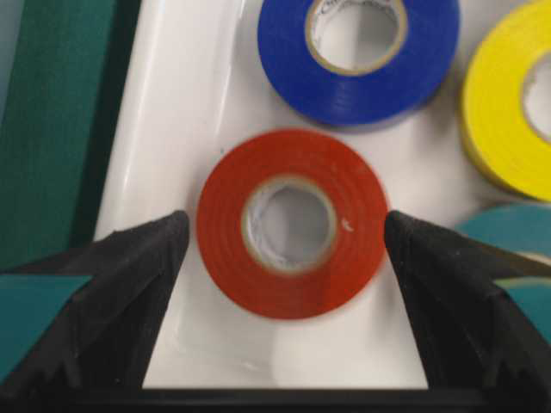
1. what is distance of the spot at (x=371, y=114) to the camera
19.0 cm
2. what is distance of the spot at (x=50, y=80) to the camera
24.0 cm
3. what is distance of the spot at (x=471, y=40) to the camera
20.5 cm
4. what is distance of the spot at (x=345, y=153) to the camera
19.3 cm
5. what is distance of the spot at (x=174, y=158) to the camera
22.3 cm
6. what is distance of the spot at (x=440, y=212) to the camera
20.6 cm
